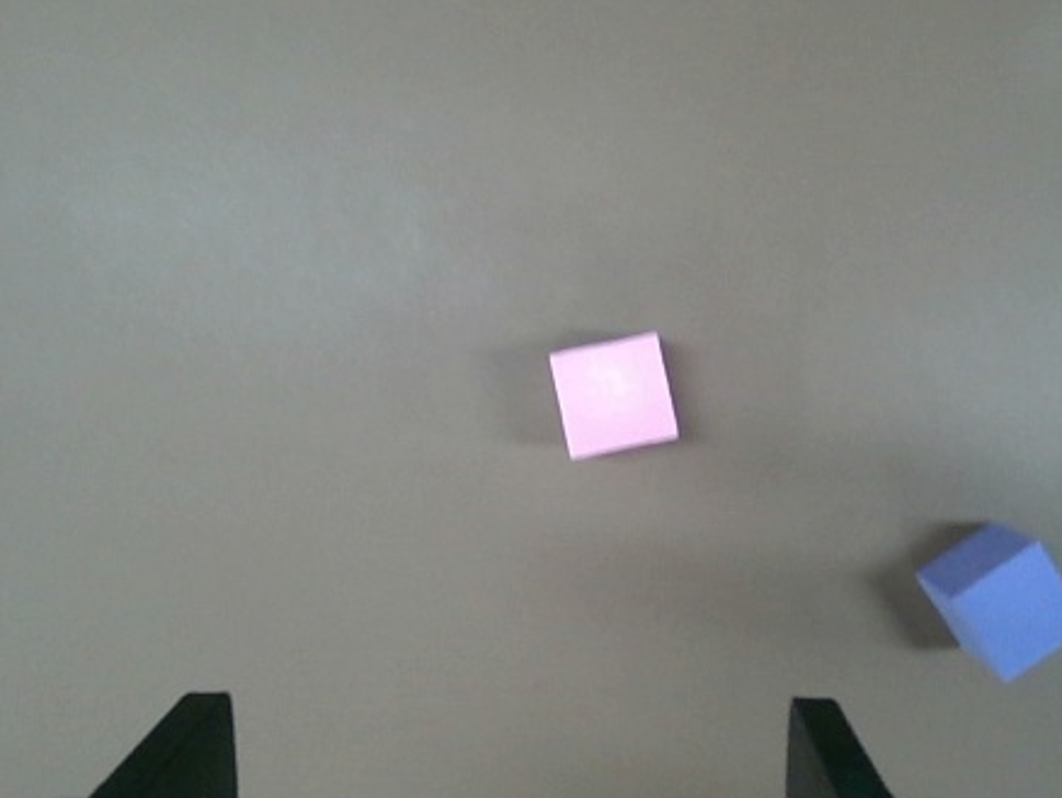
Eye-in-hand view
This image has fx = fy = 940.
**Question:** Which way should a wrist camera swing, right or left, to re-center its view from the pink cube near (x=614, y=386) to the purple cube near (x=1002, y=593)?
A. left B. right
**Answer:** B

**Question:** With y measured upward from the image's bottom edge, is the y of the pink cube near (x=614, y=386) greater than the y of the purple cube near (x=1002, y=593)?
A. yes B. no
**Answer:** A

